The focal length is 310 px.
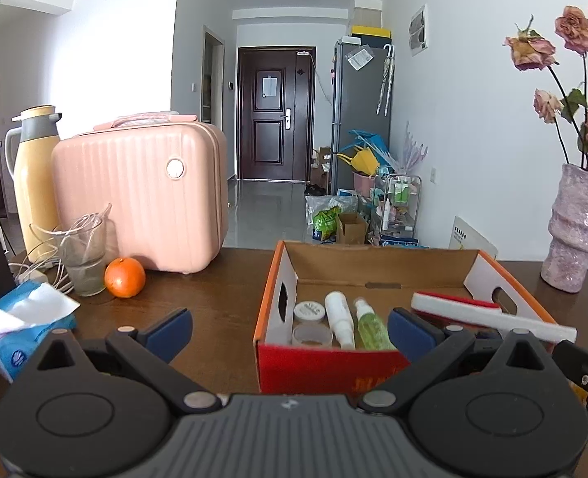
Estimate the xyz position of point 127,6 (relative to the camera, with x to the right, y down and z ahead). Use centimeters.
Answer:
(-156.4, -218.6, 194.6)

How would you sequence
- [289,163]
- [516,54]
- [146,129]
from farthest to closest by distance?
[289,163] → [146,129] → [516,54]

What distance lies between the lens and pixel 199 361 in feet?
1.006

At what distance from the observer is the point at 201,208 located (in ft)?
1.400

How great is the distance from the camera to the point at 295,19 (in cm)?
368.0

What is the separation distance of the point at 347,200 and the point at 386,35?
1767mm

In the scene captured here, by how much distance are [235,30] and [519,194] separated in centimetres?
453.9

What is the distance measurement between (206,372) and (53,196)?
0.448 meters

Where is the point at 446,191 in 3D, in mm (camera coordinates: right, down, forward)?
(843, -259, 1540)

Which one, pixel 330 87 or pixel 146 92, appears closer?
pixel 146 92

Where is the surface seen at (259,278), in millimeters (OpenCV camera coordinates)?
(-55, 63, 484)

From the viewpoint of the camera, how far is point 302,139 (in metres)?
4.521

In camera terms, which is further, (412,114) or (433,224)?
(412,114)

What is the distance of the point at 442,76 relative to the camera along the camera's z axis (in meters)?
1.491

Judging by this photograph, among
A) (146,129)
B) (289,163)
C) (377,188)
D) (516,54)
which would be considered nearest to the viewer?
(516,54)

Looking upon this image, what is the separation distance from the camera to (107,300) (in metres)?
0.392

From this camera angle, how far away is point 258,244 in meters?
2.555

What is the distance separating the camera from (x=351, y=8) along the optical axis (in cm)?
311.1

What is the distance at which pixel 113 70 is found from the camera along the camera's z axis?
219.3cm

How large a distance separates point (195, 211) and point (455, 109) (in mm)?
1539

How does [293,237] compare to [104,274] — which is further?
[293,237]

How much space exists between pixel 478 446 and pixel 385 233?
2.075 m

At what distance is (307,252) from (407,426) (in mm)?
404
